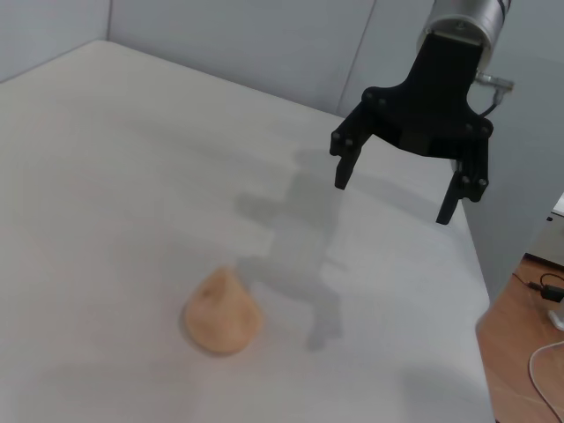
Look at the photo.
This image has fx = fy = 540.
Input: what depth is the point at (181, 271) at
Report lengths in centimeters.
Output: Roughly 44.7 cm.
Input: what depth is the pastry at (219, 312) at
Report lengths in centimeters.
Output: Roughly 36.8 cm.
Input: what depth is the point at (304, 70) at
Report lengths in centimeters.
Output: Roughly 84.7 cm.
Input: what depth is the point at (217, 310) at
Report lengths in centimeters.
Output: Roughly 37.0 cm.
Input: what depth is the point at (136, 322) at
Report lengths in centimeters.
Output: Roughly 38.9 cm.
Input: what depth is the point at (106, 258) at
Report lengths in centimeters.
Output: Roughly 43.6 cm.
